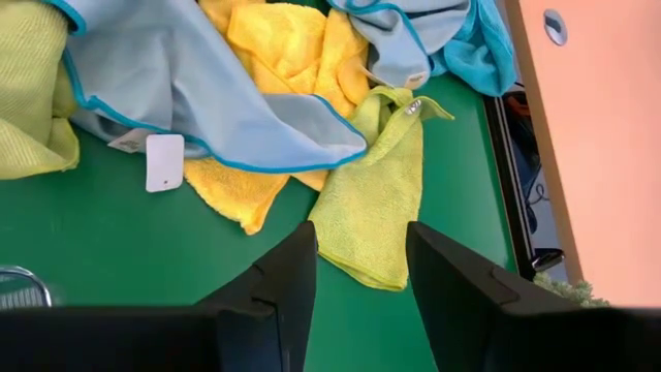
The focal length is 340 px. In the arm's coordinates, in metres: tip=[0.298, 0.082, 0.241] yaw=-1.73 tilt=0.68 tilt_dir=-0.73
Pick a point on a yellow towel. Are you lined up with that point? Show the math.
Yellow towel: at (294, 45)
Going straight down, the gripper lands at: (237, 249)
Offset right in the picture ≈ 0.044 m
Offset up in the picture ≈ 0.220 m
Picture right, in the arm's axes = (cos(yaw), sin(yaw)) = (cos(-1.73), sin(-1.73)) = (-0.159, -0.987)
Picture up, in the arm's axes = (-sin(yaw), cos(yaw)) = (0.987, -0.159)
Move = offset right * picture right + offset up * picture up = 0.044 * (-0.159, -0.987) + 0.220 * (0.987, -0.159) = (0.210, -0.078) m
Target = tip + move = (0.298, 0.082) + (0.210, -0.078) = (0.508, 0.004) m
Length of the move = sqrt(0.210^2 + (-0.078)^2) = 0.224 m
Lined up (within 0.02 m)? 0.224 >= 0.02, so no
